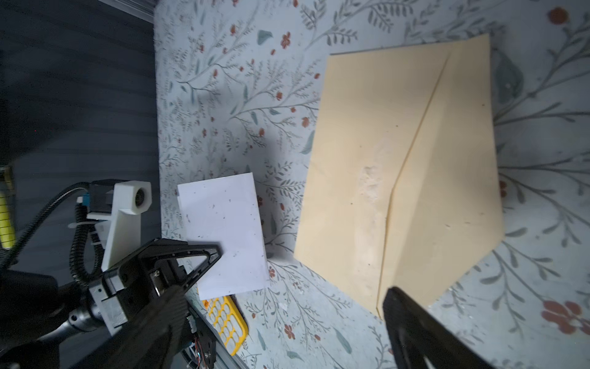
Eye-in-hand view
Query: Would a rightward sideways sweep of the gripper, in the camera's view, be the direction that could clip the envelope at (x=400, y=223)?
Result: Yes.
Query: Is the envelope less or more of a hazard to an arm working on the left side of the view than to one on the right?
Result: Less.
